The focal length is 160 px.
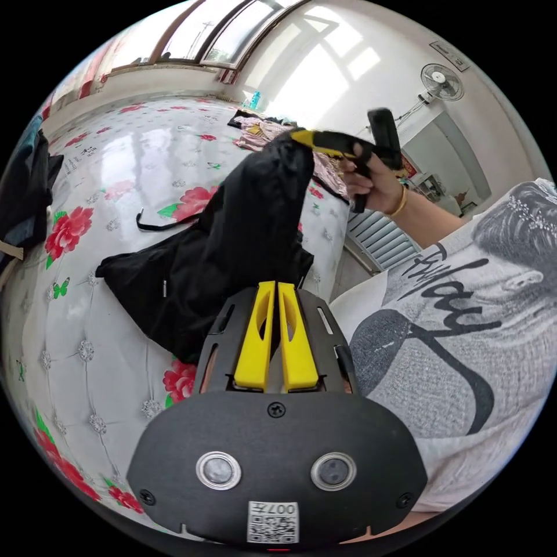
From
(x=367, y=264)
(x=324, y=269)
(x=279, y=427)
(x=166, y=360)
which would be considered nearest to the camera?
(x=279, y=427)

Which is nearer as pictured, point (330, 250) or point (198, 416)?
point (198, 416)

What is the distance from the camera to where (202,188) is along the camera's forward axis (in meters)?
0.448

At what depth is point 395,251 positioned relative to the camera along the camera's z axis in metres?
2.249

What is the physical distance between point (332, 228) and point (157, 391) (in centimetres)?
83.1

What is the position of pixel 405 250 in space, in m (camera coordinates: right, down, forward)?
(2.031, -0.510, 2.134)

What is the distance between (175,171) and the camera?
16.91 inches

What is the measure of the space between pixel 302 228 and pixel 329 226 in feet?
0.621

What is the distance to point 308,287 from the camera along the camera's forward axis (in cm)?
48.6

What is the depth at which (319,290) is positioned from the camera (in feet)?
1.688

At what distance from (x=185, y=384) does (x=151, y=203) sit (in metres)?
0.462

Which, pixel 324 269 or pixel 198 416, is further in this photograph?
pixel 324 269

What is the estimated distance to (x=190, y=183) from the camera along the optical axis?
43.5 centimetres

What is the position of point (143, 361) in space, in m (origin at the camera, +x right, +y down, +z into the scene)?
(-0.251, 0.145, 0.214)

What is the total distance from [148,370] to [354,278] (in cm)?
278.0

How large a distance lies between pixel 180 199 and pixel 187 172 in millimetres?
171

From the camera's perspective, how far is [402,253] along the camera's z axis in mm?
2194

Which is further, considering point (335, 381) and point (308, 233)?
point (308, 233)

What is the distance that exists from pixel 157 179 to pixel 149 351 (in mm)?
515

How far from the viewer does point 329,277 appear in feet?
1.862

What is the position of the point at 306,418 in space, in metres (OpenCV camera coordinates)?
(0.009, 0.047, 0.044)

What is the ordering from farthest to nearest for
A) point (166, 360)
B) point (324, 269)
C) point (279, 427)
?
point (324, 269)
point (166, 360)
point (279, 427)

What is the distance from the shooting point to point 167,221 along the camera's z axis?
0.347 metres
